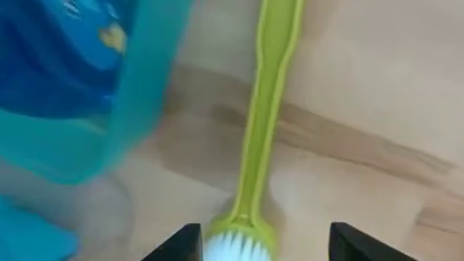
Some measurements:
- How far ahead of the fingertips, along the gripper's axis, is the slim yellow-green brush at (258,143) in centimeters?
- 9.0cm.
- How far must the end effector travel sideways and vertically to aim directly at the slim yellow-green brush at (258,143) in centimeters?
- Left: 0.1cm / up: 0.3cm.
